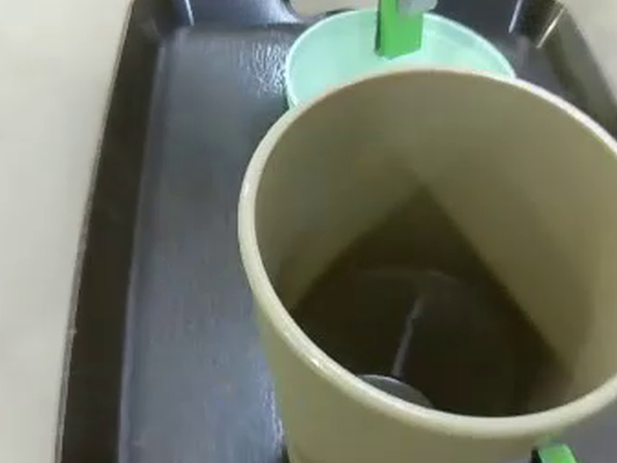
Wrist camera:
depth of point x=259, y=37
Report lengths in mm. 406
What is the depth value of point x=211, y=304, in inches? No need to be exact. 12
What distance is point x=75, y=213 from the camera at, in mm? 325
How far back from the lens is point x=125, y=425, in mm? 259
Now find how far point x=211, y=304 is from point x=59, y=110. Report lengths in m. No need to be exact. 0.16
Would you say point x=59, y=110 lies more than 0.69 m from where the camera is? no
